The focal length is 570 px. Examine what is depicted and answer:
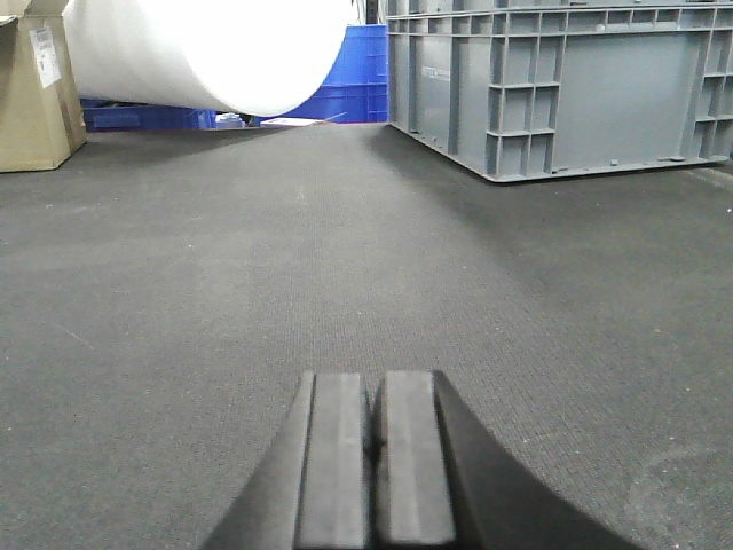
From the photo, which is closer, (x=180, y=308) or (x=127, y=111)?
(x=180, y=308)

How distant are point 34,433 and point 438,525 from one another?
0.349 m

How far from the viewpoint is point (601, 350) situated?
40.9 centimetres

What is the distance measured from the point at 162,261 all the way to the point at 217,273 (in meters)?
0.072

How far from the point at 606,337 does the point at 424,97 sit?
725 mm

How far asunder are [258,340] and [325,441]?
36.1cm

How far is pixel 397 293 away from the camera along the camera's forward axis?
0.505m

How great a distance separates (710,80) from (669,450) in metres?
0.699

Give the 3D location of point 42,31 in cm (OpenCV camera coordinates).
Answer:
(-54.4, -37.8, 95.6)

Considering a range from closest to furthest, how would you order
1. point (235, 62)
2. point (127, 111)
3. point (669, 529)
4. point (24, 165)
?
point (669, 529) < point (24, 165) < point (235, 62) < point (127, 111)

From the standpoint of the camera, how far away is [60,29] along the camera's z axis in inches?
41.38

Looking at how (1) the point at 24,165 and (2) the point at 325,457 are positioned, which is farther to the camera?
(1) the point at 24,165

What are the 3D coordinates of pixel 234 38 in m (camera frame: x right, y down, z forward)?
(-0.251, -0.412, 1.074)

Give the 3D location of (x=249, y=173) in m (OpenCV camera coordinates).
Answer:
(-0.191, -0.135, 0.915)

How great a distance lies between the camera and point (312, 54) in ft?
4.170

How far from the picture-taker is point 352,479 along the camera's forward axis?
0.077 meters

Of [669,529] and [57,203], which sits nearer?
[669,529]

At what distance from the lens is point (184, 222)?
69.9cm

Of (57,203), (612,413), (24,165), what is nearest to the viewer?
(612,413)

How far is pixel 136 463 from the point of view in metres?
0.316

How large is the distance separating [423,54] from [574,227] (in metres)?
0.530

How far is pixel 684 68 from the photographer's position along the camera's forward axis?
0.798 m

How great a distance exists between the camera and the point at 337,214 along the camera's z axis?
71.7 cm
